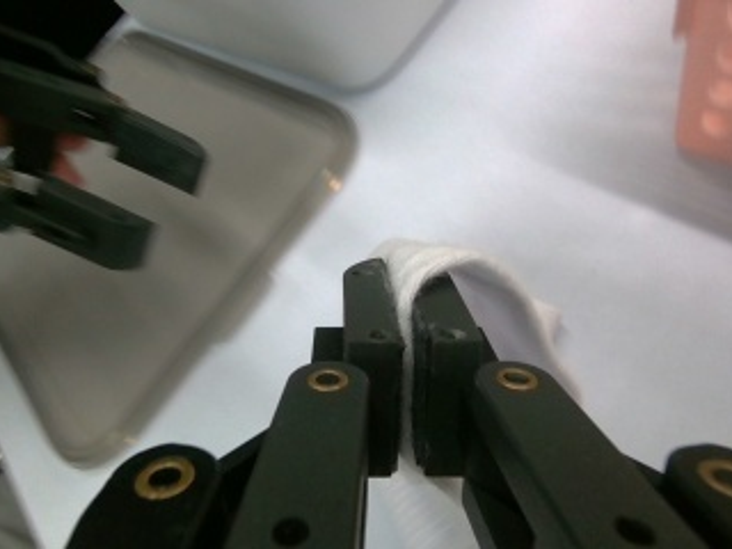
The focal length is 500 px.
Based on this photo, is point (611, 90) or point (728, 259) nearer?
point (728, 259)

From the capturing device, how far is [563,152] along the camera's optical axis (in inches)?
8.59

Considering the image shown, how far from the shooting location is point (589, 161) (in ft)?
0.694

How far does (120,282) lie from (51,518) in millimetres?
127

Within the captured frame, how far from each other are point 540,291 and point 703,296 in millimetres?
53

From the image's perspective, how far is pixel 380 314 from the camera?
0.273ft

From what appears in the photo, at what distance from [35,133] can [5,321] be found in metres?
0.172

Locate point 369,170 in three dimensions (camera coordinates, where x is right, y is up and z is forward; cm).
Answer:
(0.2, 5.4, 25.6)

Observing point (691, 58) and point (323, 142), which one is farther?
point (323, 142)

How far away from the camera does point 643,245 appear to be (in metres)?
0.188

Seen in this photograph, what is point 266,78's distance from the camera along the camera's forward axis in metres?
0.321

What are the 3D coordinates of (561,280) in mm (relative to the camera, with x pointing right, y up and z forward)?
(76, -2, 195)

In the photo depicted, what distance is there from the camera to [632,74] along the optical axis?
0.726 feet

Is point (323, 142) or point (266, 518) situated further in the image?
point (323, 142)

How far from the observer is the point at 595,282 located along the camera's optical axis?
0.622 feet

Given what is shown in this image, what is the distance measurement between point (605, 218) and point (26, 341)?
328mm

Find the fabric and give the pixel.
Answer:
(474, 293)

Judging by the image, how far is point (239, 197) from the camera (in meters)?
0.283
